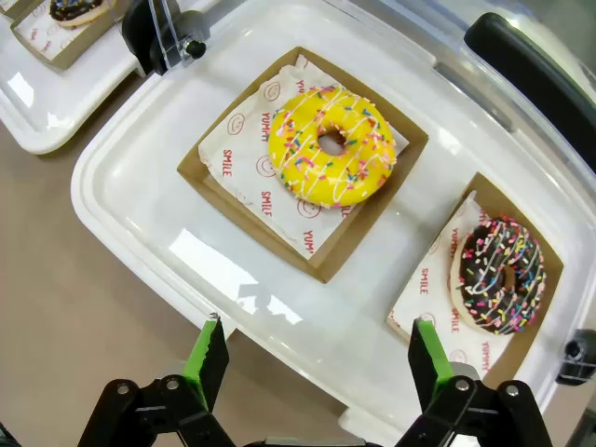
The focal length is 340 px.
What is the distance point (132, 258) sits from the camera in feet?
0.705

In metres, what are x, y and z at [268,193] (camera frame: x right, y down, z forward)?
(-0.023, -0.029, 0.253)

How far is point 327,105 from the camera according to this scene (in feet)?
0.764

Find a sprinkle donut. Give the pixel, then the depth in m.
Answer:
(498, 274), 0.221 m

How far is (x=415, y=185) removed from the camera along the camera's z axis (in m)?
0.268

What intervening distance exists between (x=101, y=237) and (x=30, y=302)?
0.358 ft

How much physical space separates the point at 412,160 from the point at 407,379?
17.0 cm

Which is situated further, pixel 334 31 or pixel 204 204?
pixel 334 31

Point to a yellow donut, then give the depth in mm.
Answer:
[332,143], 256 mm

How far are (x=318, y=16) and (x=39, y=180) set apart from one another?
0.311 metres

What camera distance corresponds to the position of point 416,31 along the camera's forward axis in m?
0.287

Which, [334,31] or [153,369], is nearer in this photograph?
[153,369]

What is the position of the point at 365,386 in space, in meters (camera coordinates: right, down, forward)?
(0.051, 0.117, 0.234)

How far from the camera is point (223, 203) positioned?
24.3 cm

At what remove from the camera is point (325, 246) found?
0.251 metres

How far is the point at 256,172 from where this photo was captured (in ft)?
0.836

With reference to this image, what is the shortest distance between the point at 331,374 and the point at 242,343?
6.9cm

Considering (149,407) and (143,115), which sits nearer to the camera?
(149,407)

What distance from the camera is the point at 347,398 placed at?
0.223 meters
